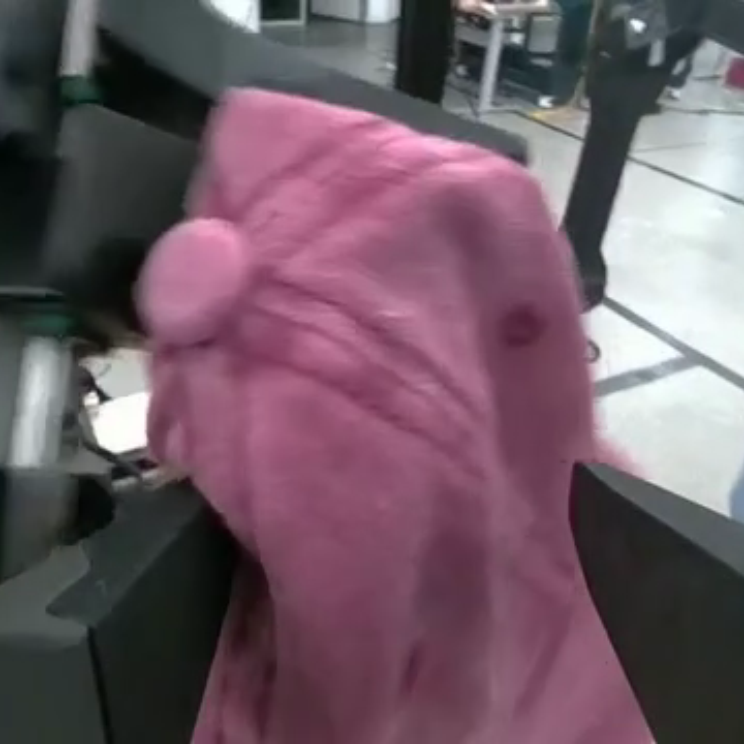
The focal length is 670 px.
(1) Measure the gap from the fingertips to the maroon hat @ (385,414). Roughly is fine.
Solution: 1 inch
